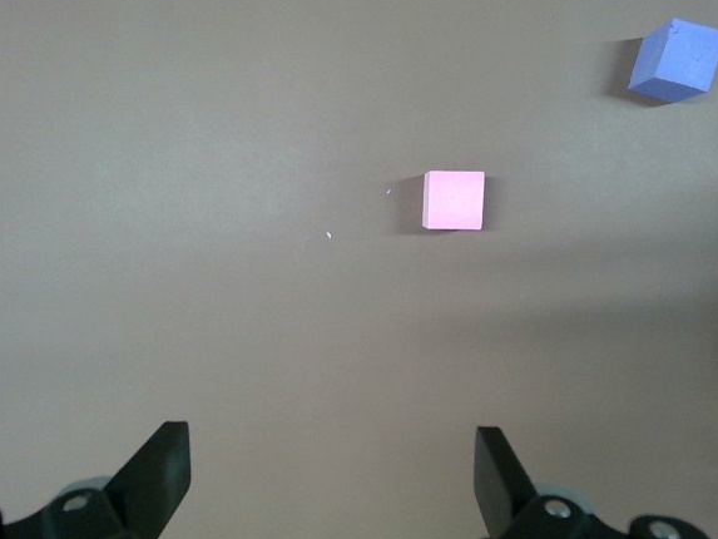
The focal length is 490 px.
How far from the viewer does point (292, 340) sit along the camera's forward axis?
61.4 cm

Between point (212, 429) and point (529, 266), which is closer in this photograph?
point (529, 266)

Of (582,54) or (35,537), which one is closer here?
(35,537)

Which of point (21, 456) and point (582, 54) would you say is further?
point (21, 456)

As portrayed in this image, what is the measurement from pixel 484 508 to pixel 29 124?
0.68m

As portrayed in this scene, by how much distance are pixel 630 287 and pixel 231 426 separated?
0.53 m

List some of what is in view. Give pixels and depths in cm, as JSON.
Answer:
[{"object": "loose purple block", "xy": [677, 62], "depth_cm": 50.3}, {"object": "loose pink block", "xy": [454, 199], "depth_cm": 52.7}]

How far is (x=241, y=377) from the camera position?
622mm

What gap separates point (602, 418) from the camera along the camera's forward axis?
61.2 centimetres

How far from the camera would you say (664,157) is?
1.875 ft

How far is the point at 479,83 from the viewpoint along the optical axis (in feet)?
1.87

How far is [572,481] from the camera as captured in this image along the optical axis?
0.62m

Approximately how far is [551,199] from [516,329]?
0.16 m

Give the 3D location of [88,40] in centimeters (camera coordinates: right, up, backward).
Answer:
(-32.4, 27.4, -57.8)

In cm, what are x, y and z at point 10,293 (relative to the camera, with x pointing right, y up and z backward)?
(-44.4, -3.1, -61.8)

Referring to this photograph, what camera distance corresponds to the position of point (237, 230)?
0.60m

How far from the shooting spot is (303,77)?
1.886 ft

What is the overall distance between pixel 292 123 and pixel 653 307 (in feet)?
1.63
